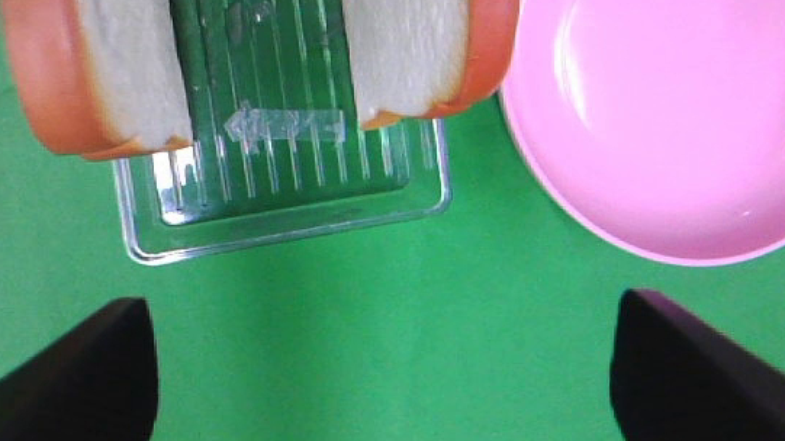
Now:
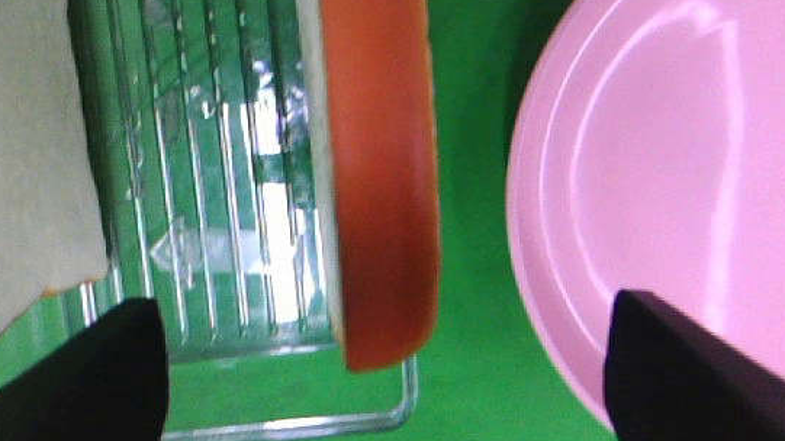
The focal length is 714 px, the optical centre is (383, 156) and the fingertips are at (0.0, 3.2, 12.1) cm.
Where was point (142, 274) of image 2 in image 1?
[216, 146]
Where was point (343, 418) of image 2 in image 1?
[391, 215]
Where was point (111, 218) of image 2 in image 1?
[191, 101]
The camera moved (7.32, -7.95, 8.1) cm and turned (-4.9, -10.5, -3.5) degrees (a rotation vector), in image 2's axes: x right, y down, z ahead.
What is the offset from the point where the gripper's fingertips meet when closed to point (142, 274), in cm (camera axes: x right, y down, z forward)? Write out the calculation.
Same point in image 1: (216, 146)
Lens distortion: small
Without the rotation = (216, 146) rotated by (4.9, 10.5, 3.5) degrees = (352, 80)
Parallax in x = 352 − 142 = 210 px
Pixels from centre = 352 − 383 = -31 px
Depth = (focal length × move right − pixels from centre × move ahead) / parallax = (714 × 7.32 − (-31) × 8.1) / 210 = (5226.48 − (-251.1)) / 210 = 5477.58 / 210 = 26.1 cm
Right of the camera = (x − centre x) × depth / focal length = (142 − 383) × 26.1 / 714 = -8.8 cm
Down from the camera = (y − centre y) × depth / focal length = (274 − 156) × 26.1 / 714 = 4.3 cm
From the fingertips = (right, down, depth) − fingertips = (-8.8, 4.3, 26.1) − (0.0, 3.2, 12.1) = (-8.8, 1.1, 14.0) cm
Between the fingers? no
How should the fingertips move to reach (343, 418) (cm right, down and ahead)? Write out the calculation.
Same point in image 1: (391, 215)
Lens distortion: small
Without the rotation = (391, 215) rotated by (4.9, 10.5, 3.5) degrees = (522, 159)
Parallax in y = 159 − 418 = -259 px
Pixels from centre = 159 − 156 = 3 px
Depth = (focal length × move down − pixels from centre × move ahead) / parallax = (714 × (-7.95) − 3 × 8.1) / (-259) = (-5676.3 − 24.3) / (-259) = -5700.6 / (-259) = 22.0 cm
Right of the camera = (x − centre x) × depth / focal length = (343 − 383) × 22.0 / 714 = -1.2 cm
Down from the camera = (y − centre y) × depth / focal length = (418 − 156) × 22.0 / 714 = 8.1 cm
From the fingertips = (right, down, depth) − fingertips = (-1.2, 8.1, 22.0) − (0.0, 3.2, 12.1) = (-1.2, 4.9, 9.9) cm
Between the fingers? no
